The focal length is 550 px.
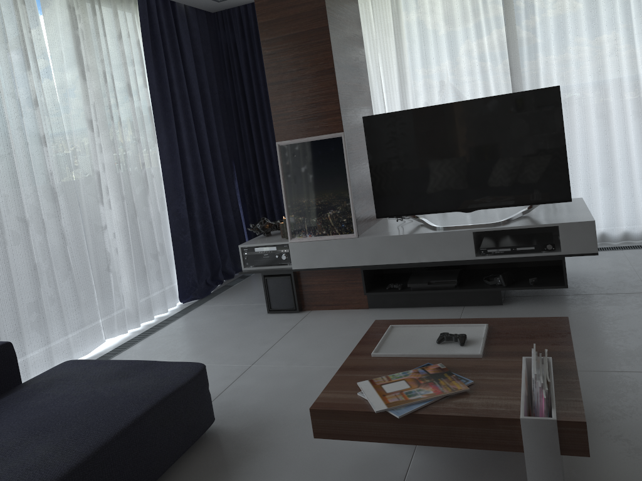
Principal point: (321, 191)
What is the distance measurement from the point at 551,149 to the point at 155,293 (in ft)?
9.97

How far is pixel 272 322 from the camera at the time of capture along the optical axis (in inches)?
149

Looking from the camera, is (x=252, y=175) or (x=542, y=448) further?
(x=252, y=175)

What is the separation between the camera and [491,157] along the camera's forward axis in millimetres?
3473

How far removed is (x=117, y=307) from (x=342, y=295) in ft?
5.23

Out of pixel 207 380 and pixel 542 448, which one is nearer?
pixel 542 448

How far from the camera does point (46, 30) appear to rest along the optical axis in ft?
11.7

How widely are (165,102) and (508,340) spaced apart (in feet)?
11.4

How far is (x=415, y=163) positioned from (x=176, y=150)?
6.86 feet

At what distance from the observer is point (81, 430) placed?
1.89 m

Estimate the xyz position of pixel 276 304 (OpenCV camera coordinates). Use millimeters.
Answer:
(-314, 808, 3937)

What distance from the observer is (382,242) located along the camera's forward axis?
3.59m

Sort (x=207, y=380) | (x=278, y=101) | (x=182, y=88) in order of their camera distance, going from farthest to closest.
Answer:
1. (x=182, y=88)
2. (x=278, y=101)
3. (x=207, y=380)

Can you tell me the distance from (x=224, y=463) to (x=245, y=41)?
13.5ft

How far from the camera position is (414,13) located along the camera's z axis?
488 cm

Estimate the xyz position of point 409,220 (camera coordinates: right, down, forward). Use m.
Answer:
(0.65, 0.21, 4.05)

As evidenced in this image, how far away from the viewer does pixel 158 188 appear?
14.7 ft

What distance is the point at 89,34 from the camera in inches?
155

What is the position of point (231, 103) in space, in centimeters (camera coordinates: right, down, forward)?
(-90, -87, 552)

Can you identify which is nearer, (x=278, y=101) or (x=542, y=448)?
(x=542, y=448)

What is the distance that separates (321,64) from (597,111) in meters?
2.35

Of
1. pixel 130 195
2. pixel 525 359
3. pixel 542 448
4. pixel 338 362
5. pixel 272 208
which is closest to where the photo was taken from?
pixel 542 448

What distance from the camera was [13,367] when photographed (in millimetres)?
2459
